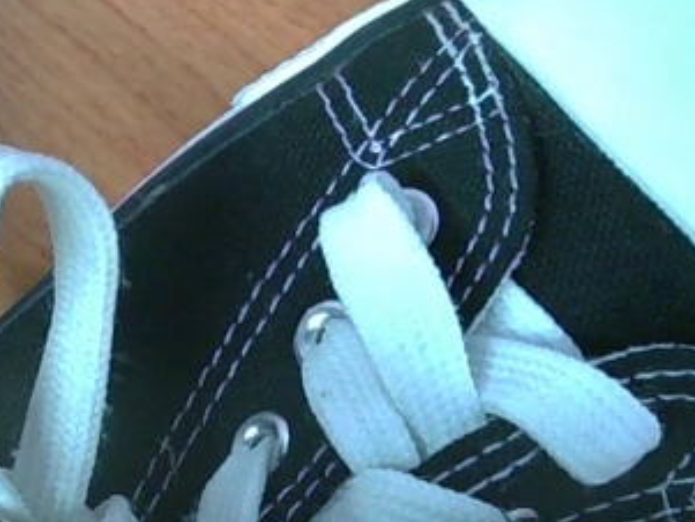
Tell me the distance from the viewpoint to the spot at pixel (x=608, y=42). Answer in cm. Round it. 12
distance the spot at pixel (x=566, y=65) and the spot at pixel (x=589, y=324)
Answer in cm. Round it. 3
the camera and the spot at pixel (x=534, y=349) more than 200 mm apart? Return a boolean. False
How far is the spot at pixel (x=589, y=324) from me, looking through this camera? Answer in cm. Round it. 11
